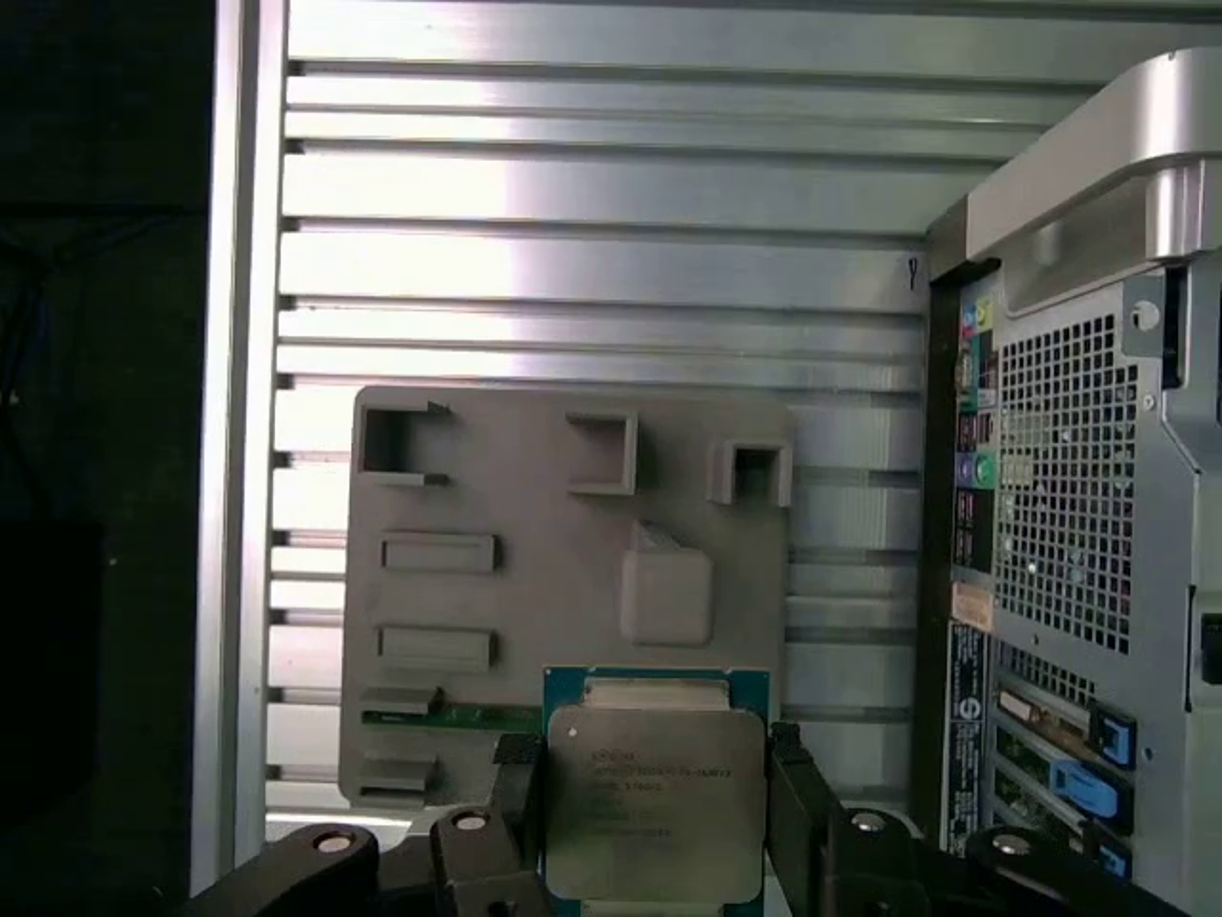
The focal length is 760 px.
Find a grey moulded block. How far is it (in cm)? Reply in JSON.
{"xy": [669, 577], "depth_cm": 23.4}
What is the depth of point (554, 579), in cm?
37.4
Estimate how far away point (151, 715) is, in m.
1.222
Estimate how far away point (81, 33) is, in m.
1.202
